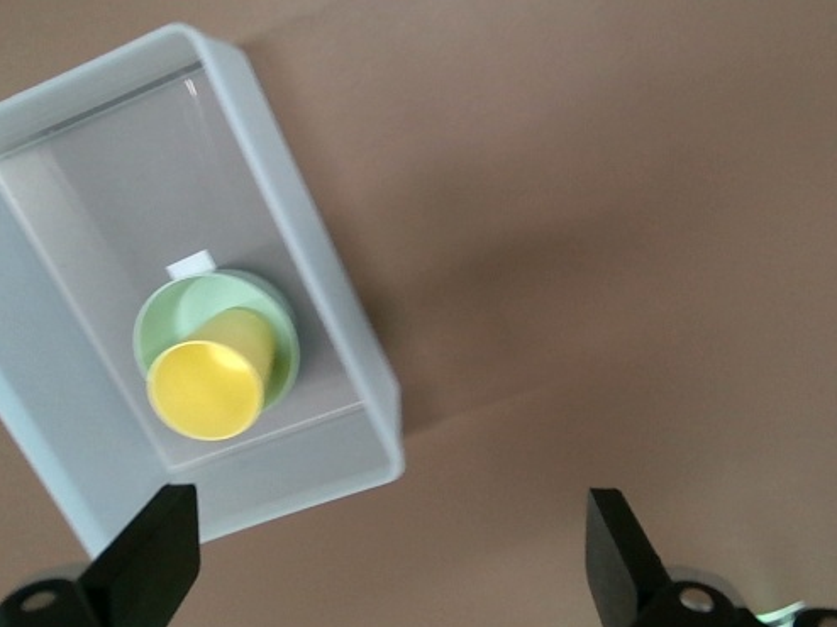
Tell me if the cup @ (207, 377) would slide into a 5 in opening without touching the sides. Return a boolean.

True

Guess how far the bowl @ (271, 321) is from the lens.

52.5 cm.

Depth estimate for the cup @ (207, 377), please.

45.7 cm.

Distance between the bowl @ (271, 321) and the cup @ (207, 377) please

8.0 cm.

